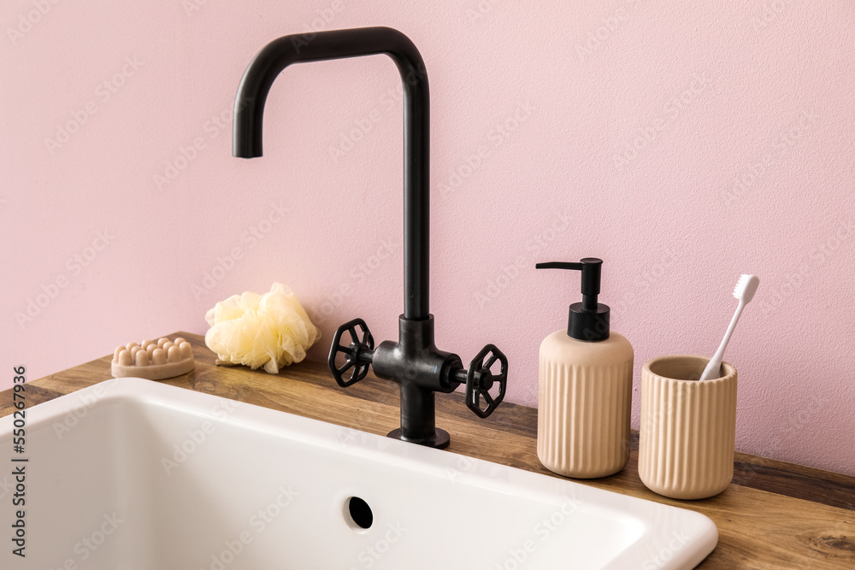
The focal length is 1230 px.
Query: What's the physical length of the yellow mesh sponge at (261, 329) in cm? Return JSON.
Result: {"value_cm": 11.4}
Query: What's the physical length of the faucet base plate at (428, 442) in cm? Return JSON.
Result: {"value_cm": 5.6}
Query: What's the physical length of the black faucet at (415, 318) in cm? Return JSON.
Result: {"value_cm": 36.1}
Query: What's the physical length of the beige ribbed tumbler at (686, 427) in cm? Return JSON.
Result: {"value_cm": 11.0}
Query: What's the physical length of the soap dispenser at (585, 387) in cm? Return JSON.
Result: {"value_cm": 17.9}
Query: What distance is there between the toothbrush at (744, 299) and the black faucet at (415, 318) in cm? Return JSON.
Result: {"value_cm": 27.3}
